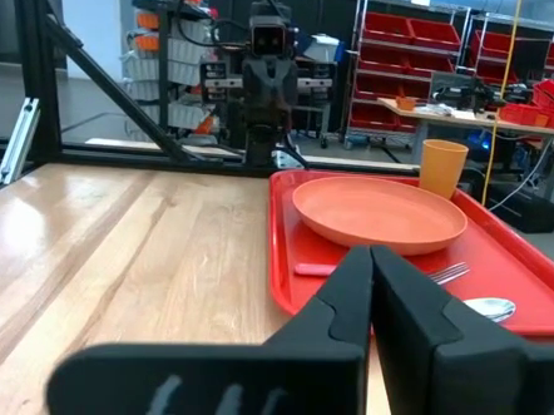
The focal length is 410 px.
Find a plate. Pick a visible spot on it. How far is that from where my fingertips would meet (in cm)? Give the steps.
Where the fingertips would meet: pixel (366, 261), depth ≈ 10.9 cm
Plate: pixel (379, 210), depth ≈ 63.1 cm
Forward = object depth − fingertip depth = 63.1 − 10.9 = 52.2 cm
Right of the fingertips ≈ 7.0 cm
Down from the fingertips ≈ 0.9 cm
Distance = √(forward² + right² + down²) = √(52.2² + 7.0² + 0.9²) = 52.7 cm
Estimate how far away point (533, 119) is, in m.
2.69
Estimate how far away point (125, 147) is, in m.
0.75
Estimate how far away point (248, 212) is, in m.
0.59
